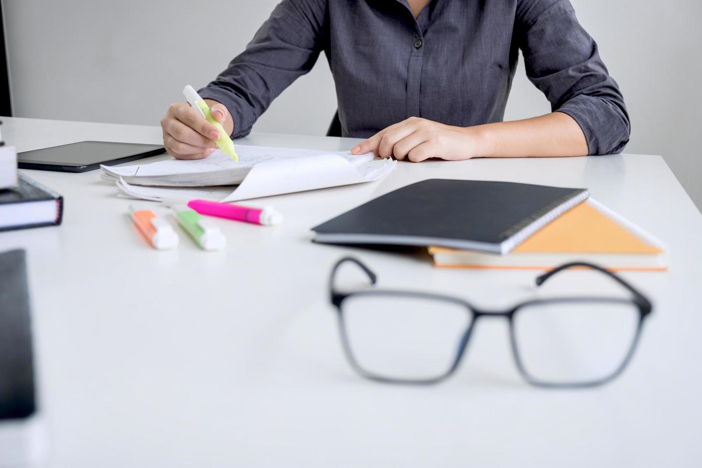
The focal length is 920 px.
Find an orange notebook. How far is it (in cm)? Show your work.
Position in the image: (570, 245)
Edge pixels: (433, 255), (654, 239)
Size in pixels = √((654 - 433)² + (255 - 239)²) = 222 px
Actual size ≈ 15.1 cm
Distance = focal length × actual size / size in pixels = 920 × 15.1 / 222 = 62.6 cm
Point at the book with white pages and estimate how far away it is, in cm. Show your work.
Position in the image: (246, 174)
Edge pixels: (103, 178), (396, 164)
Size in pixels = √((396 - 103)² + (178 - 164)²) = 293 px
Actual size ≈ 26.7 cm
Distance = focal length × actual size / size in pixels = 920 × 26.7 / 293 = 83.8 cm
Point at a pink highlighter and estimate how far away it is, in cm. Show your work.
Position in the image: (237, 212)
Edge pixels: (187, 204), (282, 219)
Size in pixels = √((282 - 187)² + (219 - 204)²) = 96 px
Actual size ≈ 7.6 cm
Distance = focal length × actual size / size in pixels = 920 × 7.6 / 96 = 72.8 cm
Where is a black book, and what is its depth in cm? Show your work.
Position in the image: (453, 215)
Edge pixels: (312, 229), (586, 198)
Size in pixels = √((586 - 312)² + (229 - 198)²) = 276 px
Actual size ≈ 20.3 cm
Distance = focal length × actual size / size in pixels = 920 × 20.3 / 276 = 67.7 cm
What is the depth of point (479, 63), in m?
1.325
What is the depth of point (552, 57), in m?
1.240
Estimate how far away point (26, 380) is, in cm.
42.9
